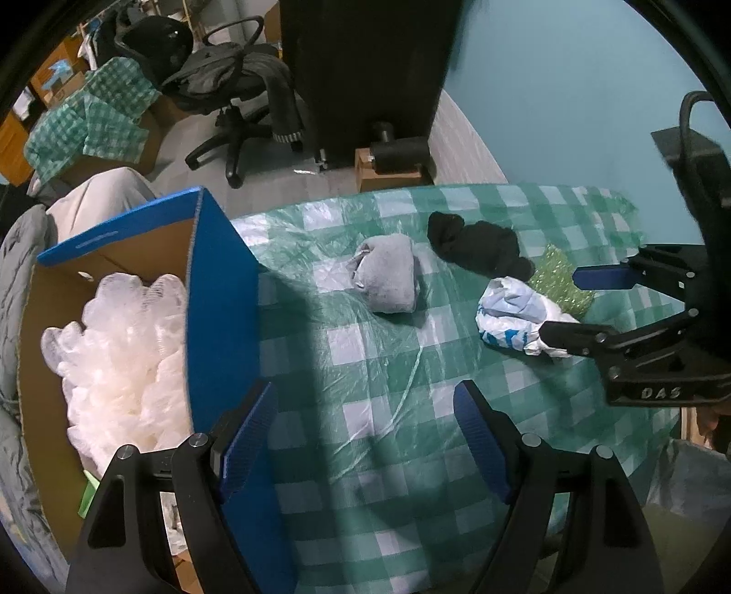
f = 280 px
Along the optical axis, point [199, 112] is offset behind point [480, 215] by 465 mm.
Point [495, 523] is at a depth of 179 mm.
The distance from the camera to point [447, 257] is 237 mm.
In camera coordinates, point [329, 233] has a depth of 246 mm.
In this image, the depth of point [470, 293] is roughly 236 mm.
Along the camera's viewing axis, point [228, 231] is 167 mm out.
The actual distance between point [329, 233] and point [470, 293] is close to 137 mm.
